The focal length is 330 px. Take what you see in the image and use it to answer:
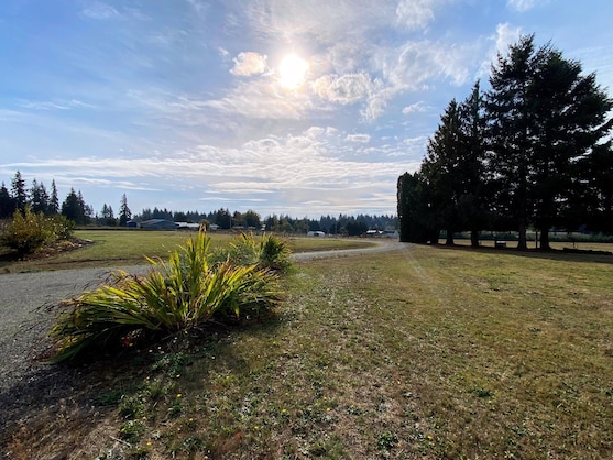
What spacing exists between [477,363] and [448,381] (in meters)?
0.57

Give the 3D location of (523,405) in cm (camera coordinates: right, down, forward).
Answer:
(174, 141, 254)

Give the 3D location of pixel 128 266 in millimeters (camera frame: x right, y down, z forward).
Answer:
(-5765, 1221, 10693)

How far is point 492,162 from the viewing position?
22.9m

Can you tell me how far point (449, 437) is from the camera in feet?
7.10

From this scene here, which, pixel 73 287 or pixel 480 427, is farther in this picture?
pixel 73 287

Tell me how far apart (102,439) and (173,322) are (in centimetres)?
175

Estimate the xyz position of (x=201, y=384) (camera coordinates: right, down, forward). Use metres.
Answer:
(-0.94, 1.39, 2.91)

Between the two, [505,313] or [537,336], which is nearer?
[537,336]

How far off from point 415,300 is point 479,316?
1.22 m

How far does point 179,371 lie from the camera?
10.4ft

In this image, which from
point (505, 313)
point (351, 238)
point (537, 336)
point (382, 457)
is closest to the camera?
point (382, 457)

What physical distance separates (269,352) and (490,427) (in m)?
2.19

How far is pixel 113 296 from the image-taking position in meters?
3.80

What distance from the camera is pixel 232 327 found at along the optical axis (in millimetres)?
4443

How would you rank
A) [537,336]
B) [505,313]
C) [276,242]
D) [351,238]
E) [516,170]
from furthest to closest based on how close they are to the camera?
[351,238], [516,170], [276,242], [505,313], [537,336]

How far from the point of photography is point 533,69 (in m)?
21.4

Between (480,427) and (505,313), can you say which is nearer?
(480,427)

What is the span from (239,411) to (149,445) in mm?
637

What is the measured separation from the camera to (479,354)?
11.6 feet

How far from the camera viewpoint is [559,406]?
251cm

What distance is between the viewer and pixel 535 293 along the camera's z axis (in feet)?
22.0

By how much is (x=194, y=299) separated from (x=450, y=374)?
3.08m
